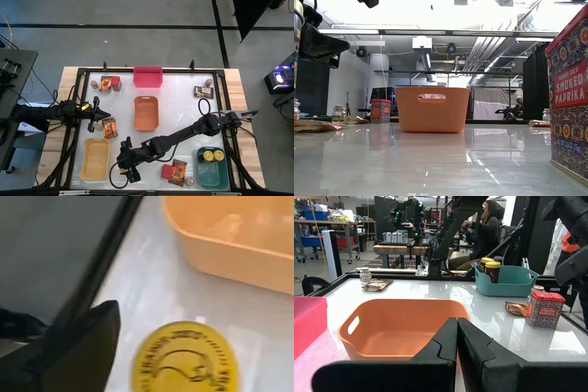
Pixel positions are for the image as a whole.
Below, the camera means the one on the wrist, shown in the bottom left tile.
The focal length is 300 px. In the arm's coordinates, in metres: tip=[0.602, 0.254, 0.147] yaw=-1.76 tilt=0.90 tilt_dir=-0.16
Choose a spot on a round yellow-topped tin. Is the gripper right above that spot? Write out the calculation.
Round yellow-topped tin: pixel (184, 372)
Where the gripper would land: (210, 338)
Error right in the picture ≈ -0.012 m
Error up in the picture ≈ -0.015 m
Picture right, in the arm's axes = (cos(yaw), sin(yaw)) = (cos(-1.76), sin(-1.76)) = (-0.188, -0.982)
Picture up, in the arm's axes = (-sin(yaw), cos(yaw)) = (0.982, -0.188)
Move = error right · picture right + error up · picture up = -0.012 · (-0.188, -0.982) + (-0.015) · (0.982, -0.188) = (-0.012, 0.015) m
Goal = tip + move = (0.602, 0.254) + (-0.012, 0.015) = (0.590, 0.269) m
Distance to move = √((-0.012)² + 0.015²) = 0.019 m
Lined up (within 0.02 m)? 0.019 < 0.02, so yes
